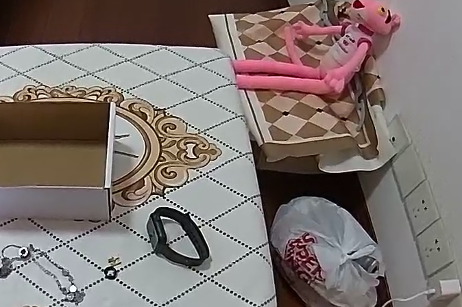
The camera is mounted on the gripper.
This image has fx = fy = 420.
Which way across the photo must the cardboard box at pixel <41, 156> be dragged so that it reaches the plastic bag at pixel <331, 261>? Answer right or left.
Answer:
right
Does the black wristband span more than 50 millimetres in width?
Answer:
yep
To reach the black wristband, does the wall socket strip need to go left or right, judging by the image?
Answer:
left
Moving the black wristband toward the pink plush toy: up or down, as seen in the picture?
Answer:
up
Identify the direction, left or right, in which the pink plush toy must move to be horizontally centred in the picture.
Answer:
left
is the plastic bag at pixel <331, 261> down or up from the pink plush toy in the photo? one word answer
Answer:
down
Is the cardboard box at pixel <41, 156> farther from the camera or closer to it than the plastic bag at pixel <331, 261>?
Answer:
closer
Moving the black wristband so it sits at the plastic bag at pixel <331, 261>: farther from the camera, or closer to the camera?
Answer:
farther
